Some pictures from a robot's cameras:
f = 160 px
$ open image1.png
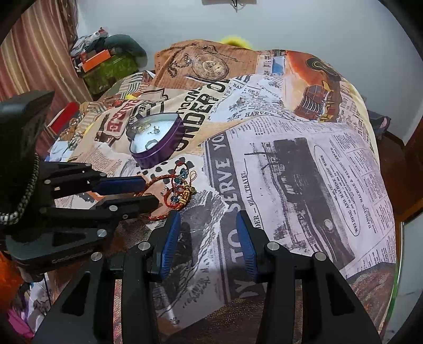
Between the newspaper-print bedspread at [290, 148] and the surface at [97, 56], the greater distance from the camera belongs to the surface at [97, 56].
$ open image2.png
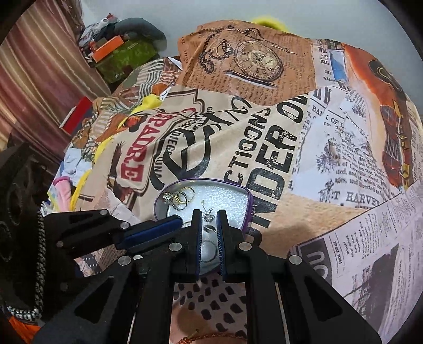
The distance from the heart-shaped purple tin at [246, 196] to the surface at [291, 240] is 6 centimeters.
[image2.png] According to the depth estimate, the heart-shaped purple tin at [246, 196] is 15 centimeters from the camera.
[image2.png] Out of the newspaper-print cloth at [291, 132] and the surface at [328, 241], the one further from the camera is the newspaper-print cloth at [291, 132].
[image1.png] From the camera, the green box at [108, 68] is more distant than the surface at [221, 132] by 84 centimeters.
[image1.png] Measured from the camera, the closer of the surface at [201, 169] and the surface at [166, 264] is the surface at [166, 264].
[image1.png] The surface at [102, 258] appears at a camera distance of 6 centimeters.
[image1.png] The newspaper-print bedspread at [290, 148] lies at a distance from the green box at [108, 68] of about 164 centimeters.
